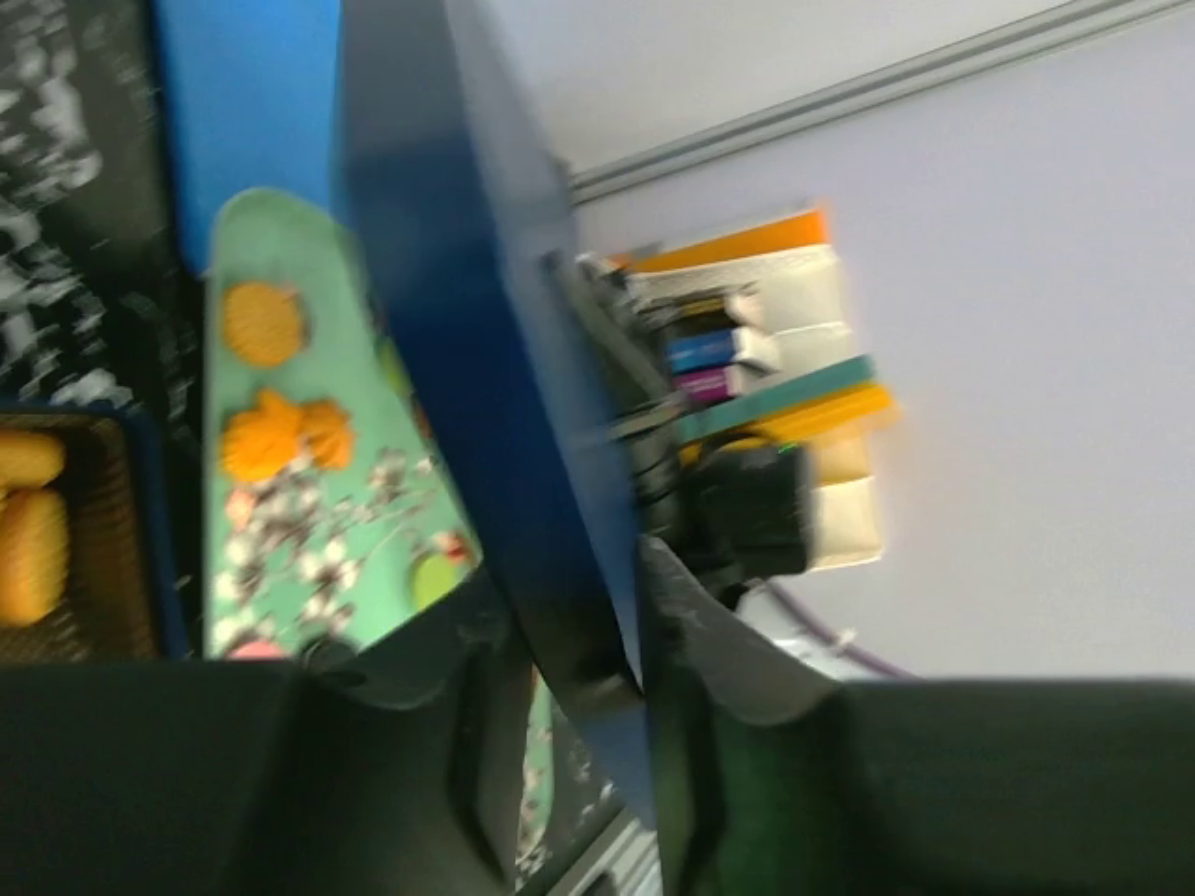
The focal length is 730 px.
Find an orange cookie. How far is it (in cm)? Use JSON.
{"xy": [34, 514], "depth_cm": 26.4}
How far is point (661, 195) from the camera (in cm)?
88.0
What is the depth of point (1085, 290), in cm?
70.0
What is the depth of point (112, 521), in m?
0.282
